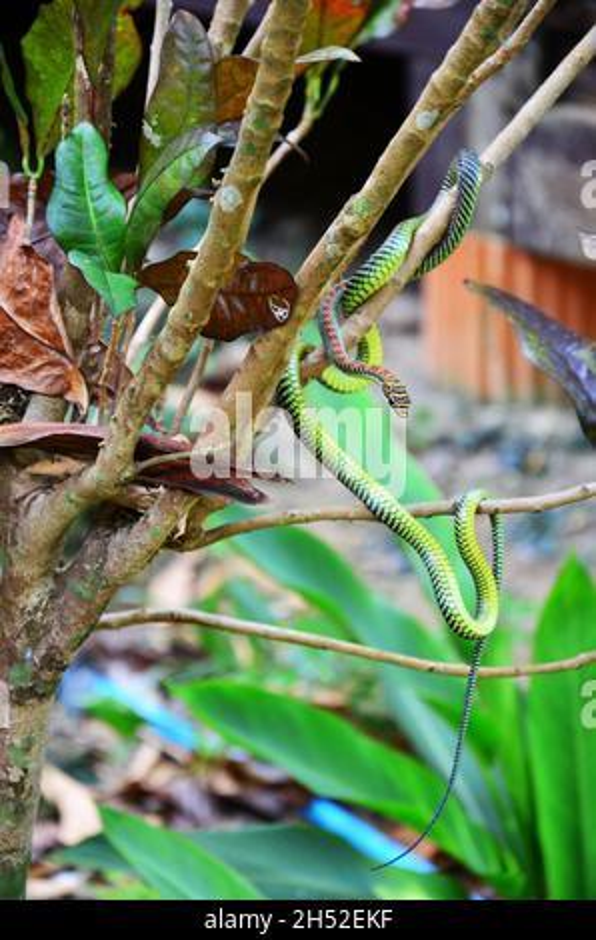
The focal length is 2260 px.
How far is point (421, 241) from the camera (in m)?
1.244
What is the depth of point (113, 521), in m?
1.229
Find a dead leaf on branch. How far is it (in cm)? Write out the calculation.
Position in the image: (237, 299)
Opposite edges: (141, 277), (293, 307)
Apparent span = √((293 − 141)² + (307 − 277)²) = 155 px
Real span ≈ 8.0 cm
Depth = focal length × real span / apparent span = 2260 × 8.0 / 155 = 116.6 cm
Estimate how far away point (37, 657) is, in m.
1.236
